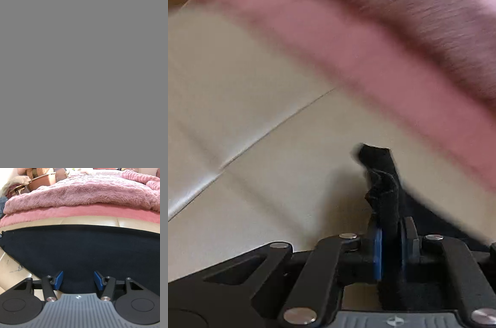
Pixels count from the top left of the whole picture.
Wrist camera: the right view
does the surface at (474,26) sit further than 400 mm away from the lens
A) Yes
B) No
B) No
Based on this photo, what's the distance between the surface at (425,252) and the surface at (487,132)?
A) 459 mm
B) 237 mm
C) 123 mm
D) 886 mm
B) 237 mm
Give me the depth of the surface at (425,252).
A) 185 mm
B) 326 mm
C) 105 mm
C) 105 mm
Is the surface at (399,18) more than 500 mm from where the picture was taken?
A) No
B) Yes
A) No
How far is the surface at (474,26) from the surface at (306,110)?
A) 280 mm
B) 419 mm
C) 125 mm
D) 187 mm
D) 187 mm
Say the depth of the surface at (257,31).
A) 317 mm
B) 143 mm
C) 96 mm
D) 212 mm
A) 317 mm
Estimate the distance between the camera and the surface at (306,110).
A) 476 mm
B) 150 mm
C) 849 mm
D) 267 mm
D) 267 mm
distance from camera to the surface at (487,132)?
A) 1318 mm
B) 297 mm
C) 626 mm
B) 297 mm
